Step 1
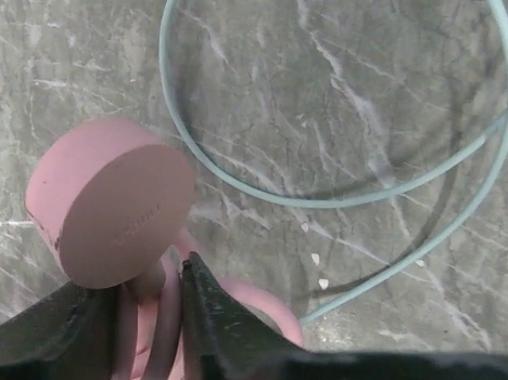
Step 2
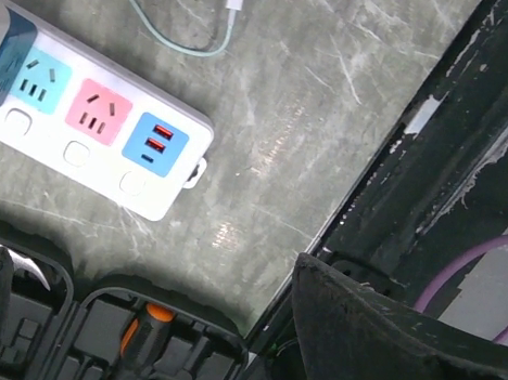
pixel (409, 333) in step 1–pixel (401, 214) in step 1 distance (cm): 4.7
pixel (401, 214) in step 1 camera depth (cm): 18.3
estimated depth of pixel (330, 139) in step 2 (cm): 35.3
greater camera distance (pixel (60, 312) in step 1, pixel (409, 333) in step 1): pixel (409, 333) in step 1
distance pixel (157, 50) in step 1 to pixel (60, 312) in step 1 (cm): 12.9
